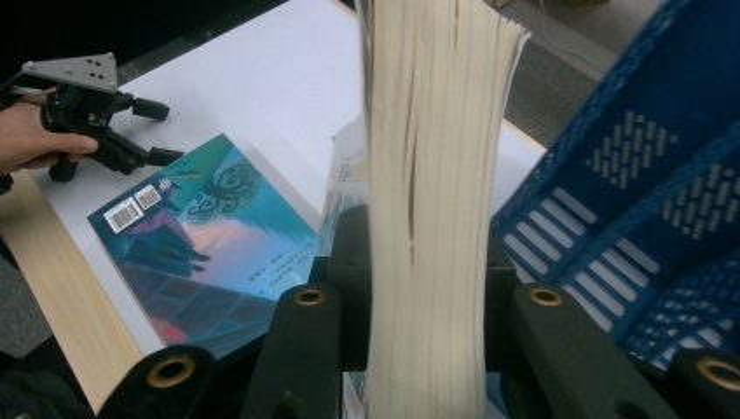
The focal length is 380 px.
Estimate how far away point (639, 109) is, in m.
0.346
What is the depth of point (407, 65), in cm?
6.6
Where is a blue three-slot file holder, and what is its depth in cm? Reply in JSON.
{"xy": [583, 210], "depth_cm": 44.9}
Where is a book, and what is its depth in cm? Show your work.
Pixel: (208, 240)
Edge pixels: (137, 299), (289, 202)
Size in the image = √((289 - 137)² + (299 - 202)²) = 180 px
Real size ≈ 16.8 cm
Depth = focal length × real size / size in the image = 380 × 16.8 / 180 = 35.5 cm
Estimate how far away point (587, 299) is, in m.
0.400
